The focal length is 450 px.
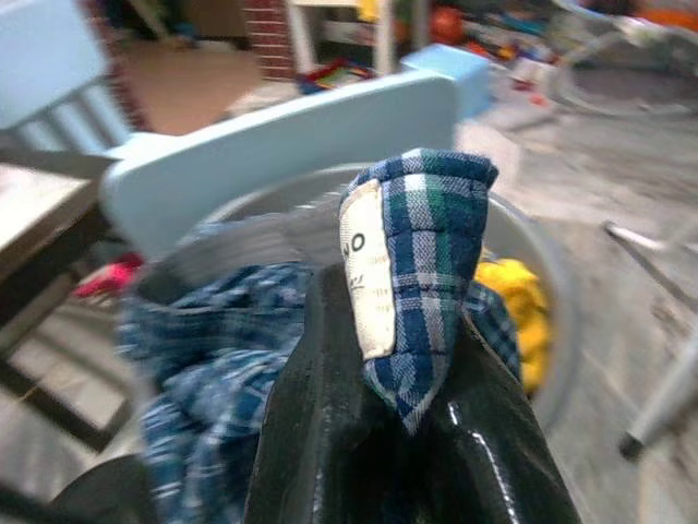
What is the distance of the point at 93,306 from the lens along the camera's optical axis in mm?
1146

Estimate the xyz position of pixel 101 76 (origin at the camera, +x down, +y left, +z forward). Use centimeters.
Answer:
(-47.2, 63.5, 111.2)

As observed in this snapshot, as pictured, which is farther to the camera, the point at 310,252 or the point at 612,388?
the point at 612,388

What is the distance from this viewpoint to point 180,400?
0.221 m

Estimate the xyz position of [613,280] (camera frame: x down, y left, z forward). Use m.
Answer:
(0.041, -0.615, 1.027)

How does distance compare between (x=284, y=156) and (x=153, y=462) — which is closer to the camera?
(x=153, y=462)

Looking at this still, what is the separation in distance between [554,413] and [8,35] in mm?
1226

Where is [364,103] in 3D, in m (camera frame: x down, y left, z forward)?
(-0.163, -0.014, 0.450)

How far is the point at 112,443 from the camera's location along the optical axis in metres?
0.881

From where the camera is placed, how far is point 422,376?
59 millimetres

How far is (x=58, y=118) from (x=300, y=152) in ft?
2.935

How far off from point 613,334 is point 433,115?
732 millimetres

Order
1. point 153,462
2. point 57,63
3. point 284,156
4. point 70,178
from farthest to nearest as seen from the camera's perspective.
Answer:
point 57,63, point 70,178, point 284,156, point 153,462

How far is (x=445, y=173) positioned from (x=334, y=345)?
0.029m

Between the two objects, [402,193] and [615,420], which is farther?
[615,420]

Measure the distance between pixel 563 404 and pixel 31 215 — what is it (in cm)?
81.3

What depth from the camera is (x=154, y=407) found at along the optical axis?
0.230 m

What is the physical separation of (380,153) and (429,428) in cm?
44.9

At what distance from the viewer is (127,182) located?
412 mm

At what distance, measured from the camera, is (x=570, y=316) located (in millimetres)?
311

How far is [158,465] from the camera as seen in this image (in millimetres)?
204

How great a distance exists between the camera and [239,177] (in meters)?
0.444

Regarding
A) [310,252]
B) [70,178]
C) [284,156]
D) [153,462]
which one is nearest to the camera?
[153,462]
